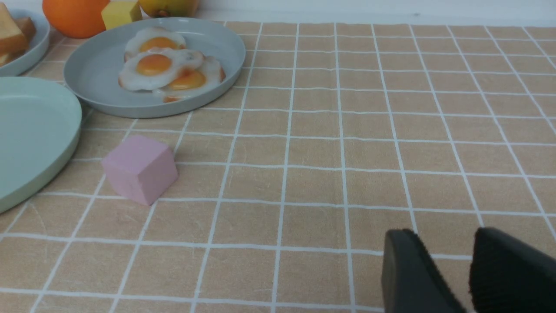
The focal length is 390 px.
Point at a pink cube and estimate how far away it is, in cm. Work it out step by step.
Location: (137, 164)
Opposite edges: (116, 192), (164, 144)
Apparent span = sqrt((164 - 116)^2 + (192 - 144)^2) = 68 px
Actual span: about 5.2 cm
Depth = focal length * actual span / apparent span = 390 * 5.2 / 68 = 29.8 cm
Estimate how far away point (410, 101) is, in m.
0.392
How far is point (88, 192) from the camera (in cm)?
30.5
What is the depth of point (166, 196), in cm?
30.3
